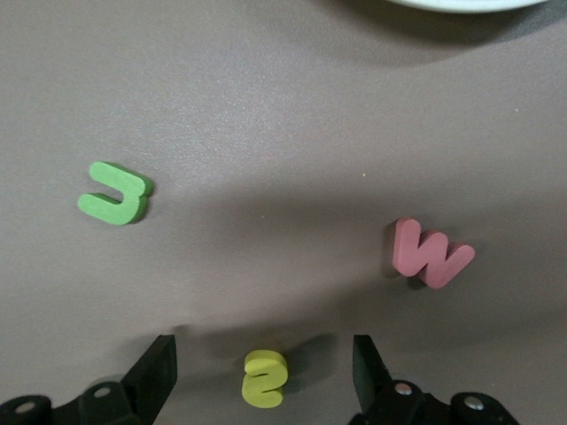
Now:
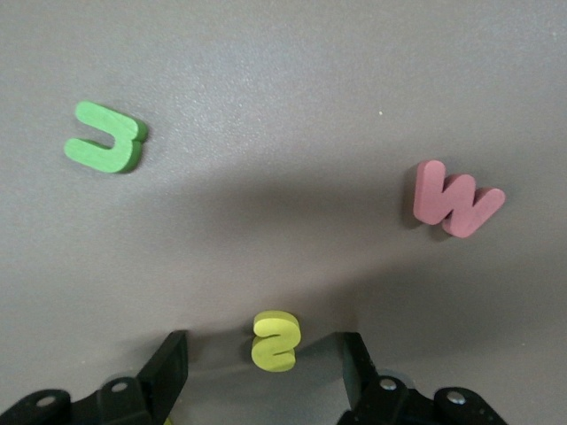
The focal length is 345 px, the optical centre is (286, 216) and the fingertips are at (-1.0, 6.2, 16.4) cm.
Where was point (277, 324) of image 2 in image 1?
[266, 364]
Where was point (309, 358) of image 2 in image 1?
[295, 394]
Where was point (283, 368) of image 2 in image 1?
[271, 405]
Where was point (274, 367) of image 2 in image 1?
[262, 403]
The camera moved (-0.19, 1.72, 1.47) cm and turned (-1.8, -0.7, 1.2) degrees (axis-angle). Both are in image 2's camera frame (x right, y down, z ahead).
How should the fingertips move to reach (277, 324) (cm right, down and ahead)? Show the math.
Match in image 1: (266, 364)
Lens distortion: small
Corrected for the turn = (266, 364) rotated by (1.8, 0.7, -1.2) degrees = (273, 352)
Parallax in y = 352 − 324 = 28 px
Pixels from centre = 352 − 216 = 136 px
Depth = (focal length × move down − pixels from centre × move ahead) ÷ parallax = (345 × 1.72 − 136 × 1.47) ÷ 28 = (593.4 − 199.92) ÷ 28 = 393.48 ÷ 28 = 14.1 cm
Right of the camera = (x − centre x) × depth ÷ focal length = (277 − 286) × 14.1 ÷ 345 = -0.4 cm
Down from the camera = (y − centre y) × depth ÷ focal length = (324 − 216) × 14.1 ÷ 345 = 4.4 cm
Offset = (right, down, depth) − fingertips = (-0.4, 4.4, 14.1) − (-1.0, 6.2, 16.4) = (0.6, -1.8, -2.3) cm
Would the fingertips close on that exact spot? no
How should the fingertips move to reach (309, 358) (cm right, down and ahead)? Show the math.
Match in image 1: (295, 394)
Lens distortion: small, but the parallax is too slight for a reliable depth
Depth ≈ 15.2 cm
Right of the camera = (x − centre x) × depth ÷ focal length = (309 − 286) × 15.2 ÷ 345 = 1.0 cm
Down from the camera = (y − centre y) × depth ÷ focal length = (358 − 216) × 15.2 ÷ 345 = 6.3 cm
Offset = (right, down, depth) − fingertips = (1.0, 6.3, 15.2) − (-1.0, 6.2, 16.4) = (2.0, 0.1, -1.2) cm
Would the fingertips close on that exact spot? maybe
